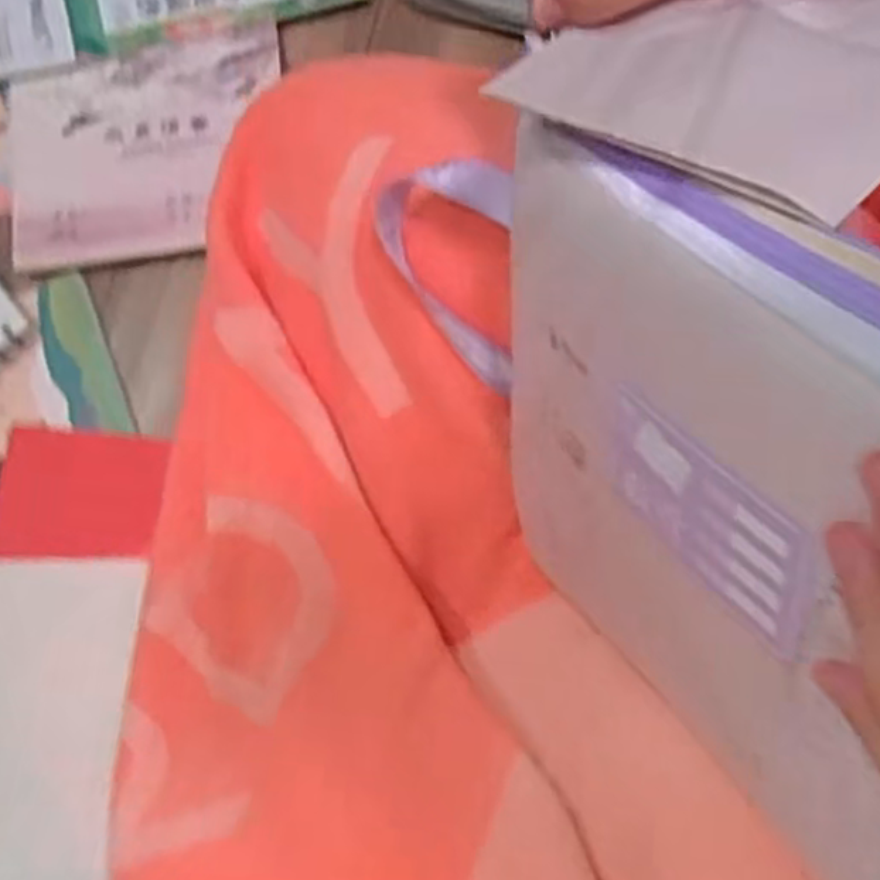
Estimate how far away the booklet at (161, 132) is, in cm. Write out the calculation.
Endpoints: (14, 86), (271, 86)
Actual size ~ 16.7 cm
Size in the image = 271 - 14 = 257 px
Focal length ~ 970 px
Distance from the camera = focal length * actual size / size in the image = 970 * 16.7 / 257 = 63.0 cm
